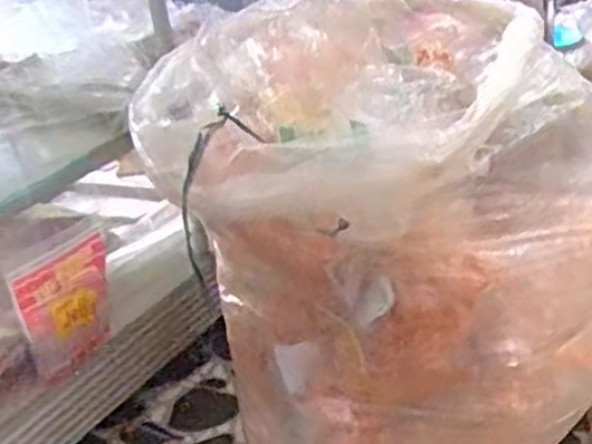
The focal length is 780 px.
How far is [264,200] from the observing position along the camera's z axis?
655 millimetres

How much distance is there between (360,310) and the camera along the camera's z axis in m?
0.721

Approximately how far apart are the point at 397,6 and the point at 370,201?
37.4 cm

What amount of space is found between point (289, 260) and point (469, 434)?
0.851ft

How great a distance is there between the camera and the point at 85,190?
4.041 ft

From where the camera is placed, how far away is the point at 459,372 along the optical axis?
0.734m

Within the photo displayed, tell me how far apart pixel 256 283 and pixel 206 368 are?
36.2cm

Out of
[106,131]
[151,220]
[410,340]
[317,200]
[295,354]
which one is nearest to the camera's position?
[317,200]

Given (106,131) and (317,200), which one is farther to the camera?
(106,131)

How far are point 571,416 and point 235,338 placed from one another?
1.229 ft

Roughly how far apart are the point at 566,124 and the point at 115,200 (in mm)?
762

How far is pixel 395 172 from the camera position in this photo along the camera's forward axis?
62.7 centimetres

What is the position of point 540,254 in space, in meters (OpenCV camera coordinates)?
(0.222, 0.030, 0.688)

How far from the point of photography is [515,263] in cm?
68.1

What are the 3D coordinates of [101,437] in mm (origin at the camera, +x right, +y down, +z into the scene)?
(-247, 278, 1032)

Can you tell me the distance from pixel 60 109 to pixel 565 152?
1.947ft

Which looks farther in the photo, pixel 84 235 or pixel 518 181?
pixel 84 235

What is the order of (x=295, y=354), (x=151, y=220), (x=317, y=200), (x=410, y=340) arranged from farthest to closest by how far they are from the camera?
1. (x=151, y=220)
2. (x=295, y=354)
3. (x=410, y=340)
4. (x=317, y=200)

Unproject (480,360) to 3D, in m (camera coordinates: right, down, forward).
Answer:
(0.175, 0.132, 0.723)

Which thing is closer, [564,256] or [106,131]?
[564,256]

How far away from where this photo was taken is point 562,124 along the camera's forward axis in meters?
0.664

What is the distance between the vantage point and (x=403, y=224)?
66.6 centimetres

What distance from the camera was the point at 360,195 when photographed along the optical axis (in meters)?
0.640
